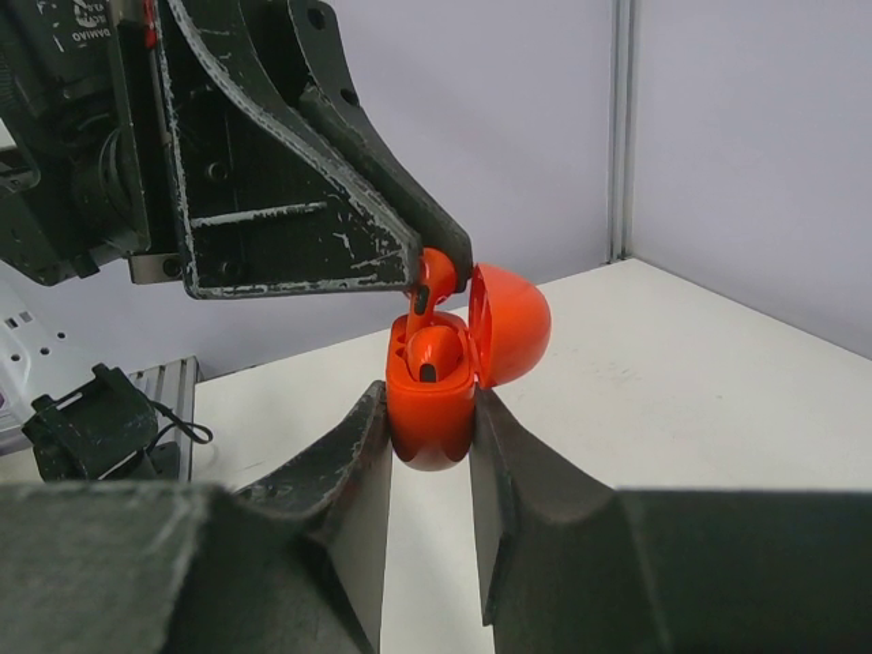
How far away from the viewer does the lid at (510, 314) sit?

Roughly 11.3 centimetres from the viewpoint.

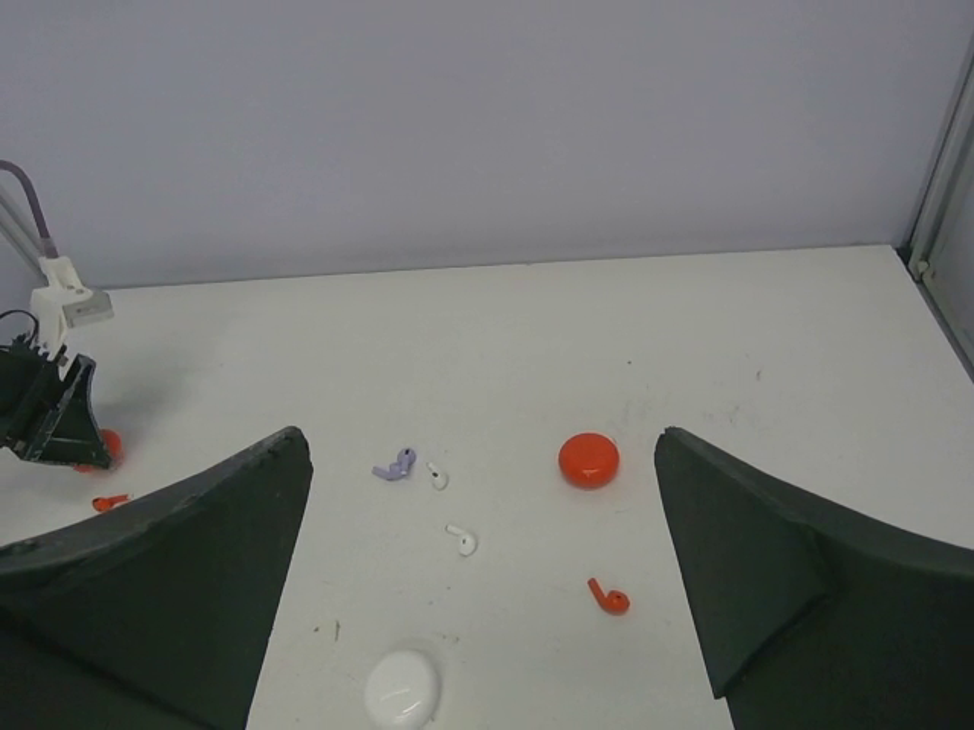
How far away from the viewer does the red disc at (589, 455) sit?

Roughly 47.9 centimetres from the viewpoint.

